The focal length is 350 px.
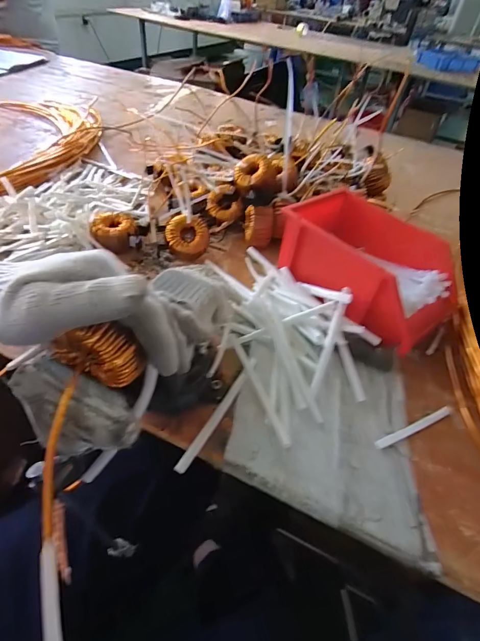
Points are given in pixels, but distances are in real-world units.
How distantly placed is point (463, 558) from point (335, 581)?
0.891 meters

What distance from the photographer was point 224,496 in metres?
1.089

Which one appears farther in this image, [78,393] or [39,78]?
[39,78]

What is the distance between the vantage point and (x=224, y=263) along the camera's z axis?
0.619 m

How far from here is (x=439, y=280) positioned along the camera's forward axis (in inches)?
20.11

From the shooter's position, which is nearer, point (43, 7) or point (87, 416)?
point (87, 416)

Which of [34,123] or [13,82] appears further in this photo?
[13,82]

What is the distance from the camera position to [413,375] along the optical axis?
475mm

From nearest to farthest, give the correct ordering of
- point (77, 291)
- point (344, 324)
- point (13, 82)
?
point (77, 291), point (344, 324), point (13, 82)

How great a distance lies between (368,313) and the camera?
0.457 metres

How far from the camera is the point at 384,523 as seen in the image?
0.341 m

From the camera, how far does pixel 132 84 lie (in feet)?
4.436

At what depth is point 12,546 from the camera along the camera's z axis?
1.328 feet

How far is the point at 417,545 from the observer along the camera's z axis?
13.02 inches

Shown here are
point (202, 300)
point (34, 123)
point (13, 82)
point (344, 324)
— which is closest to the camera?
point (202, 300)

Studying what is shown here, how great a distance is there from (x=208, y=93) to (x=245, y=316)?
121.5 cm

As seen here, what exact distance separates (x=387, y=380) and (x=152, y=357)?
1.091 feet

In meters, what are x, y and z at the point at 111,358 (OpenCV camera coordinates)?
(-0.093, 0.027, 0.256)

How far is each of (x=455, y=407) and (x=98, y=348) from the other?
0.426 meters

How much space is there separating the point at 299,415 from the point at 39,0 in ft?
8.605

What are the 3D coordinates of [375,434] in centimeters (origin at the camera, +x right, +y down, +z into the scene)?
(15.6, 13.1, 40.7)

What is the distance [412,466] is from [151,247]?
1.669 feet

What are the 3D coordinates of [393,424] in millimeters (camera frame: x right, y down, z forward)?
(184, 124, 422)
